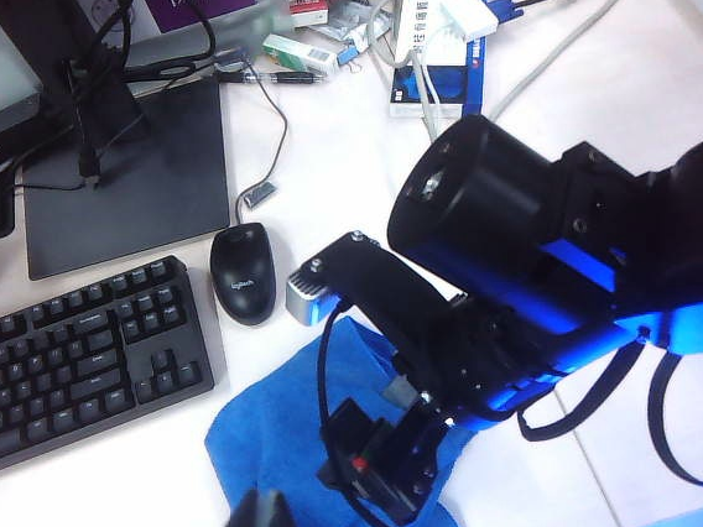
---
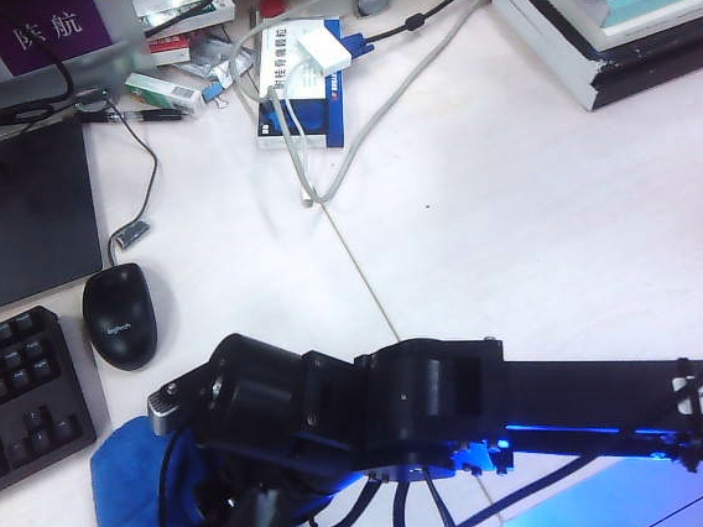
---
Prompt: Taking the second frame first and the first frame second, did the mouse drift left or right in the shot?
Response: right

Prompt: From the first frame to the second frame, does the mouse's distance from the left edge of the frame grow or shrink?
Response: shrink

